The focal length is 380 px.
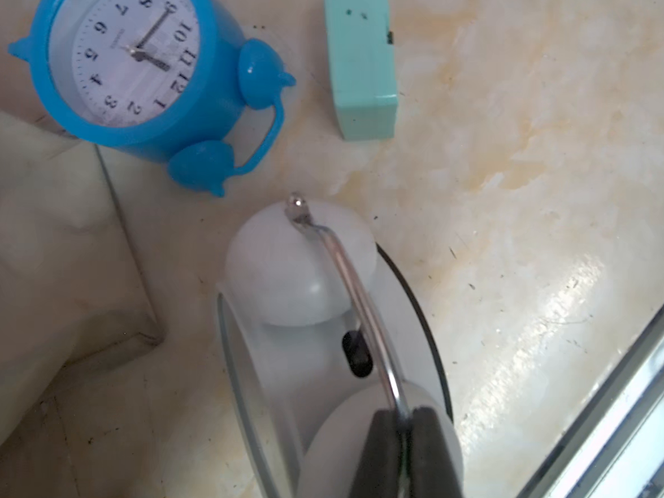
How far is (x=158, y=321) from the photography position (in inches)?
10.23

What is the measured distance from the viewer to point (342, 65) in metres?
0.17

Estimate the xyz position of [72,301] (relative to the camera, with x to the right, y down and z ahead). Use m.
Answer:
(-0.130, 0.024, 0.228)

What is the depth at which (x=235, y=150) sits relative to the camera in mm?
250

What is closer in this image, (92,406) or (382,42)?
(382,42)

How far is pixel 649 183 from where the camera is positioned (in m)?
0.19

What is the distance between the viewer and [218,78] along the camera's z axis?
0.22 m

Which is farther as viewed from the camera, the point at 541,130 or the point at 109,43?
the point at 109,43

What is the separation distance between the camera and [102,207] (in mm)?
264

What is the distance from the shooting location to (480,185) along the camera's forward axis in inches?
8.42

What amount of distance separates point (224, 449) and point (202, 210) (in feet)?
0.44

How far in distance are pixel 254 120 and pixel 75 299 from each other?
0.431ft

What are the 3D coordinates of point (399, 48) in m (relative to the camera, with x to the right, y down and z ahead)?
(0.042, -0.116, 0.224)

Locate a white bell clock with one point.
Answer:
[301, 281]

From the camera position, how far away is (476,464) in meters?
0.22

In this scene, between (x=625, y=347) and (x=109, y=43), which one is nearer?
(x=625, y=347)

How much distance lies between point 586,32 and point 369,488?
0.25 meters

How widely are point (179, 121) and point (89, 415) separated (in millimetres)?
178
